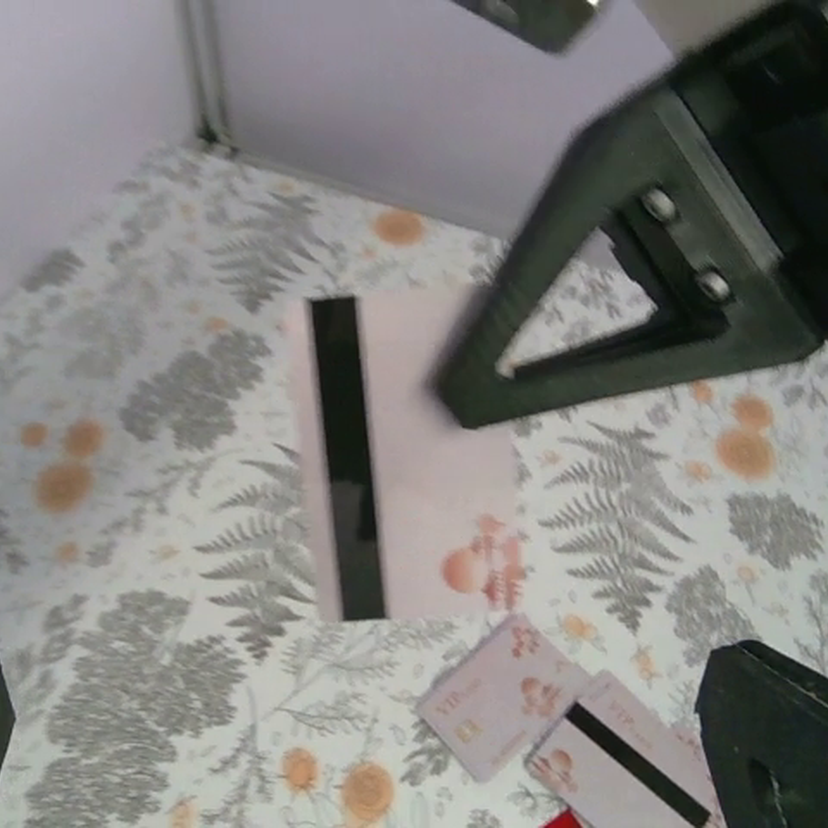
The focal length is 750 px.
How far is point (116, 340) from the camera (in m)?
0.603
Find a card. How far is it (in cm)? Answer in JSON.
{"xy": [502, 697], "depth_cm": 43.2}
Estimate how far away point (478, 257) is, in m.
0.656
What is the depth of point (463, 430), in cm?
18.5
